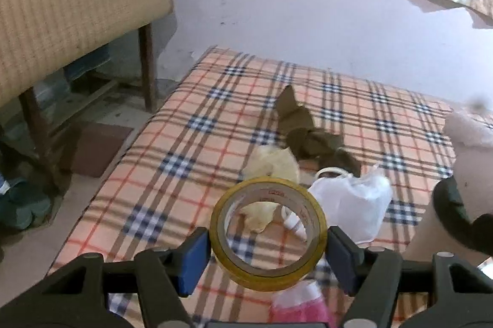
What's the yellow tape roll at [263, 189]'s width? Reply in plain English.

The real width of the yellow tape roll at [263, 189] is roughly 54 millimetres.

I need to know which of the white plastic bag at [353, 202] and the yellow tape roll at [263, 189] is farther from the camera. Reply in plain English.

Measured from the camera, the farther of the white plastic bag at [353, 202] and the yellow tape roll at [263, 189] is the white plastic bag.

